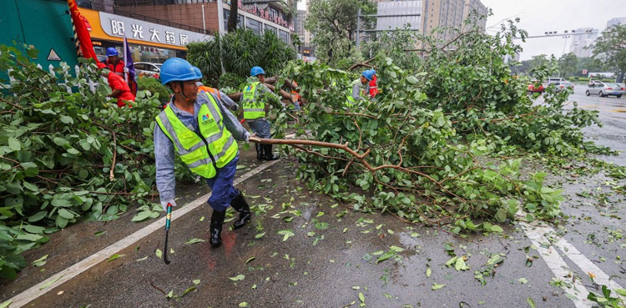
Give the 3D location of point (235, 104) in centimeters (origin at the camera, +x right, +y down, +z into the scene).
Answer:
(-87, -55, 348)

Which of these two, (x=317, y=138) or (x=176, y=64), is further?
(x=317, y=138)

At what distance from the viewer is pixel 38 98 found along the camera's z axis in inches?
163

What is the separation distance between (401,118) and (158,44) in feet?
71.3

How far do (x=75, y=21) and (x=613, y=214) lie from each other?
394 inches

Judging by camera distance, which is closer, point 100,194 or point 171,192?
point 171,192

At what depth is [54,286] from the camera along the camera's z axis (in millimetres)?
2506

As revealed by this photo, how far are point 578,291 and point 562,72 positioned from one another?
9772cm

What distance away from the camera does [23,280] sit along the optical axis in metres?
2.59

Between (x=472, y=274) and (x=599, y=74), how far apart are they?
155ft

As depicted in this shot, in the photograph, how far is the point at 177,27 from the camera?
2455cm

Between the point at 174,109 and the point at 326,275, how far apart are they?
1927mm

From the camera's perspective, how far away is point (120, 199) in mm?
3939

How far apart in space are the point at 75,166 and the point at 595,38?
219 feet

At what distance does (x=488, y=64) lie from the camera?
7.66 meters

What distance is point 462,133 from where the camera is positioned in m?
7.85

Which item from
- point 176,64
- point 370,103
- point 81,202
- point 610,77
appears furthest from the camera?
point 610,77

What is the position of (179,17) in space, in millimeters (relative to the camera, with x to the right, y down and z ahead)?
(-13498, -13708, 31172)

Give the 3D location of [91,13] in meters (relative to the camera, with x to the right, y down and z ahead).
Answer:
(-12.01, -7.60, 16.77)

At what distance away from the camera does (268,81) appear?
240 inches

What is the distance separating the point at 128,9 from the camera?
31.7 meters

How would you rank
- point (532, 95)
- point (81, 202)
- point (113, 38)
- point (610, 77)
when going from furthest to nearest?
point (610, 77), point (113, 38), point (532, 95), point (81, 202)

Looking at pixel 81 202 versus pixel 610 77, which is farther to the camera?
pixel 610 77
